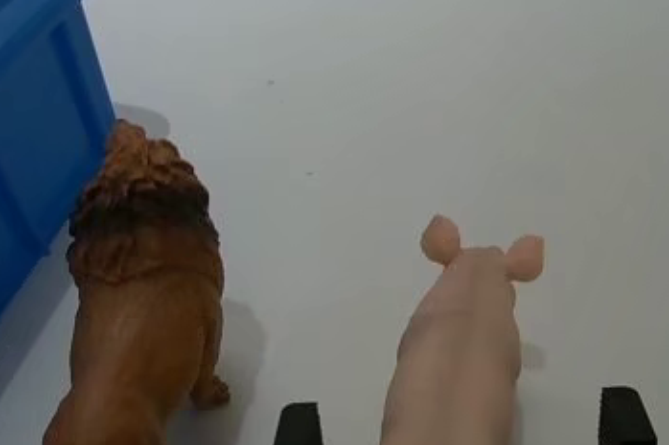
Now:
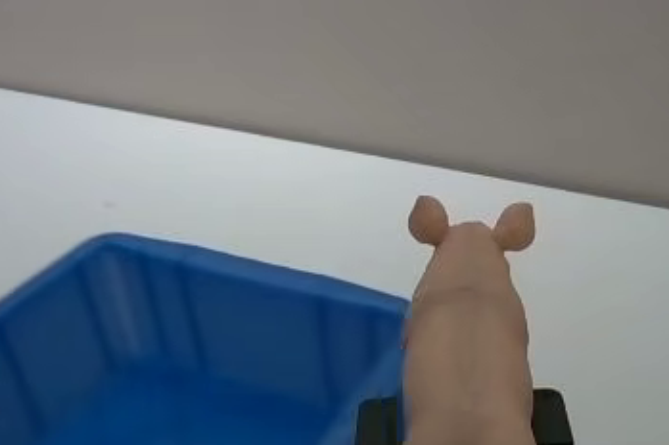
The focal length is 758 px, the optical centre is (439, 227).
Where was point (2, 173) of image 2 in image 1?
out of view
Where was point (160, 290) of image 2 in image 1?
out of view
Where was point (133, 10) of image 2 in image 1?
out of view
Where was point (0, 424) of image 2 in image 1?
out of view
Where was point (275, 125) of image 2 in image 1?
out of view
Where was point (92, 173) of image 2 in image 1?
out of view
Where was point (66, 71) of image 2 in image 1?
out of view
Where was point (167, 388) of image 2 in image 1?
out of view
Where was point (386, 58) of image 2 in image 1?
out of view
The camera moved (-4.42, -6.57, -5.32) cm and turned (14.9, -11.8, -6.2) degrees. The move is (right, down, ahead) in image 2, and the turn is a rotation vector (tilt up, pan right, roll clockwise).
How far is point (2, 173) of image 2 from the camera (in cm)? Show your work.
Match in image 1: out of view, so can't triangulate
Estimated depth ≈ 57.2 cm
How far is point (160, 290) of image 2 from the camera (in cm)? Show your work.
Match in image 1: out of view, so can't triangulate
Estimated depth ≈ 36.3 cm
